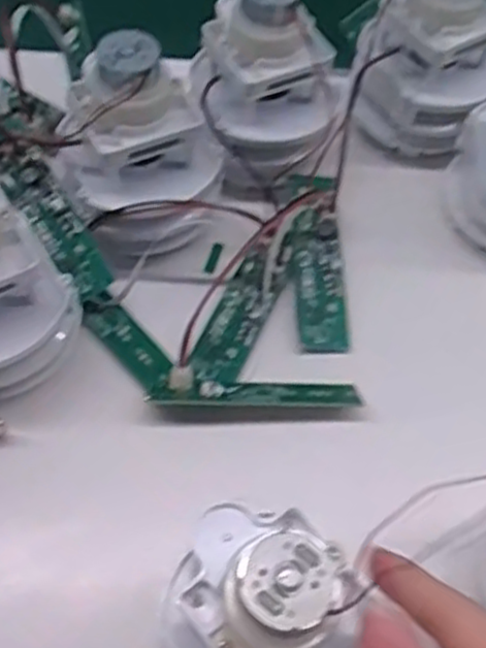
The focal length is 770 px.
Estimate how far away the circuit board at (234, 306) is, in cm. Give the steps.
Opposite edges: (284, 245), (214, 381)
Physical span ≈ 6.4 cm
Span in pixels = √((284 − 214)² + (381 − 245)²) = 153 px
Depth = focal length × physical span / span in pixels = 770 × 6.4 / 153 = 32.2 cm
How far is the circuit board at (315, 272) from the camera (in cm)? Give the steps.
Opposite edges: (310, 207), (324, 353)
Physical span ≈ 6.4 cm
Span in pixels = √((324 − 310)² + (353 − 207)²) = 147 px
Depth = focal length × physical span / span in pixels = 770 × 6.4 / 147 = 33.5 cm
